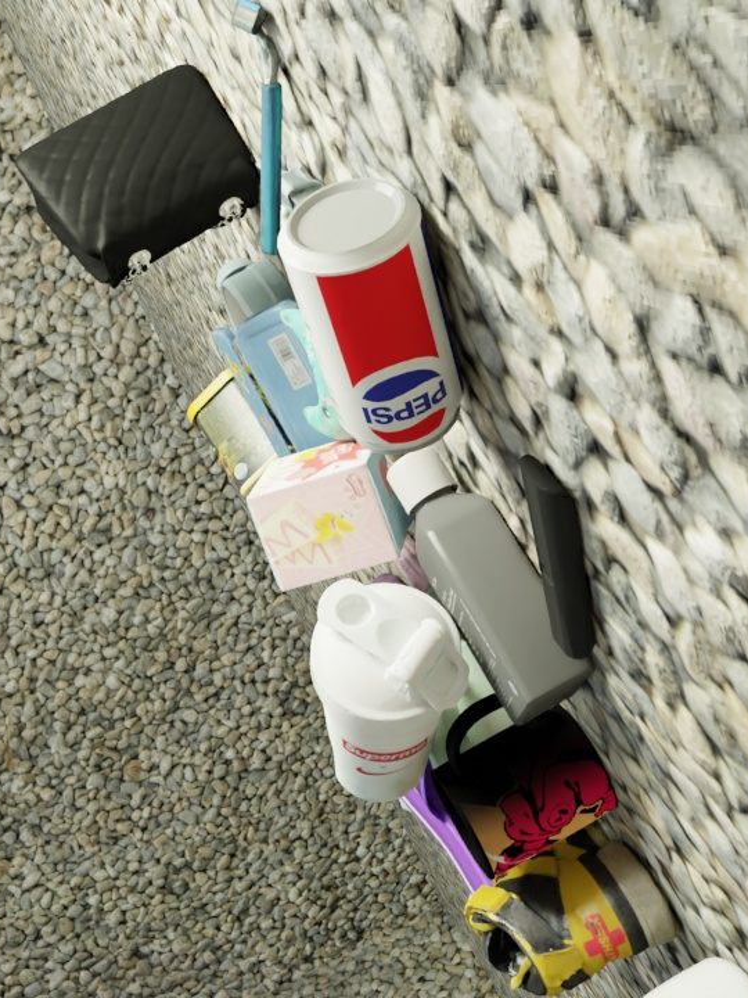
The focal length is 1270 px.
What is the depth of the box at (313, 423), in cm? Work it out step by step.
Edges: (264, 310), (398, 544)
True size parallel to the image plane: about 21.5 cm
Size in the image = sqrt((398 - 264)^2 + (544 - 310)^2) = 270 px
Depth = focal length * true size / size in the image = 1270 * 21.5 / 270 = 101.1 cm
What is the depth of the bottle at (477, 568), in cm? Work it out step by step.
Edges: (426, 447), (556, 705)
True size parallel to the image plane: about 17.7 cm
Size in the image = sqrt((556 - 426)^2 + (705 - 447)^2) = 289 px
Depth = focal length * true size / size in the image = 1270 * 17.7 / 289 = 77.8 cm
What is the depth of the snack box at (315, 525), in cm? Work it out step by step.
Edges: (263, 549), (399, 503)
True size parallel to the image plane: about 10.6 cm
Size in the image = sqrt((399 - 263)^2 + (549 - 503)^2) = 144 px
Depth = focal length * true size / size in the image = 1270 * 10.6 / 144 = 93.5 cm
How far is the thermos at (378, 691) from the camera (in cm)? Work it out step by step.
Edges: (387, 583), (387, 802)
True size parallel to the image plane: about 14.7 cm
Size in the image = 802 - 583 = 219 px
Depth = focal length * true size / size in the image = 1270 * 14.7 / 219 = 85.2 cm
